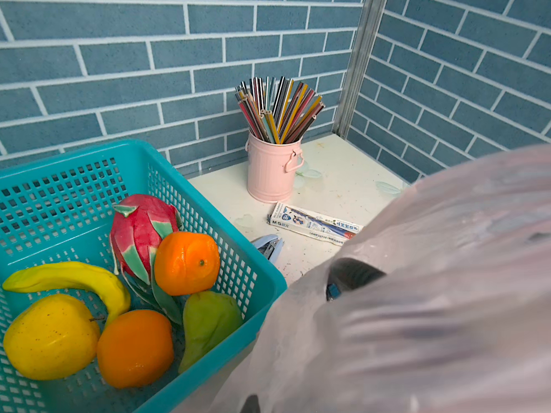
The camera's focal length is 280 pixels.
Sweeping left in the camera image, does the gripper travel away from or toward the banana? -> Toward.
Which direction in the picture, right or left, would the banana travel if it were pushed directly toward the gripper? -> Right.
